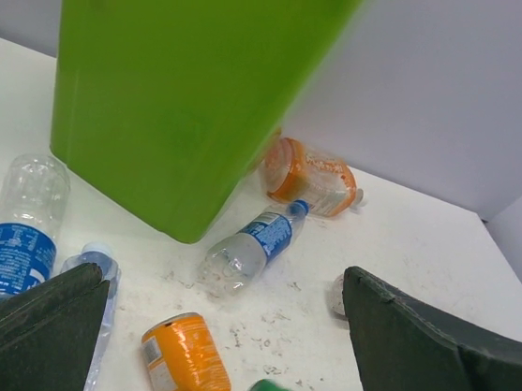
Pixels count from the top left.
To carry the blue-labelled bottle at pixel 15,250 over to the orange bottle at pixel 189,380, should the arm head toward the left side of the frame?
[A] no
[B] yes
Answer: A
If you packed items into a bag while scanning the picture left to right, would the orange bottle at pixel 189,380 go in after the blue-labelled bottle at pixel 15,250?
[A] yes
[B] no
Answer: A
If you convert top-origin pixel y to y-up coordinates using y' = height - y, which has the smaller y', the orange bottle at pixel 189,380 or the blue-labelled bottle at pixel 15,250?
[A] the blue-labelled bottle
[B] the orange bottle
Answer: B
